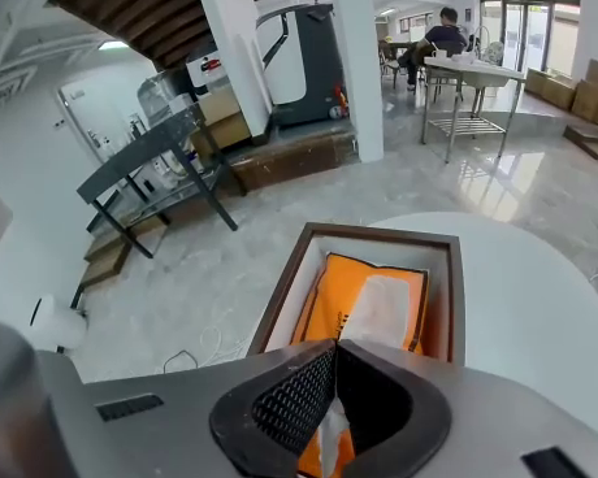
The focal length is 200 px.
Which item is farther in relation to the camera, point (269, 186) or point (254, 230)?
point (269, 186)

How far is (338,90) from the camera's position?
1452 millimetres

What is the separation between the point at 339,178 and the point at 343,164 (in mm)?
193

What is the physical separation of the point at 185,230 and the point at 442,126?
97.24 inches

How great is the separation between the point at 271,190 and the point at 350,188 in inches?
27.00

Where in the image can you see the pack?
[333, 300]

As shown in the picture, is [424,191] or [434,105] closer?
[424,191]

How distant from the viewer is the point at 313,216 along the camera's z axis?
132.0cm

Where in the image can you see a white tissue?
[384,303]

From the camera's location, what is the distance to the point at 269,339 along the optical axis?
0.397 feet

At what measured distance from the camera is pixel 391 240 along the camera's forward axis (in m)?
0.134

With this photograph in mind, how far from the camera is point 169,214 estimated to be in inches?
80.30

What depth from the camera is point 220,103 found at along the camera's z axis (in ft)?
4.605

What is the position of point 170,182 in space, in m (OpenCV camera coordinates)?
(-1.095, -0.475, 1.547)

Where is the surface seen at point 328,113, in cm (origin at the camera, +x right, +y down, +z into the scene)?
(23.1, -114.8, 161.1)

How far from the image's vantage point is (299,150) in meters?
1.503

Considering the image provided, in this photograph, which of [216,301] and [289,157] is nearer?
[216,301]

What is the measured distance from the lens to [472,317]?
0.476 feet

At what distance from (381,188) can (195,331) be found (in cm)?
151.4
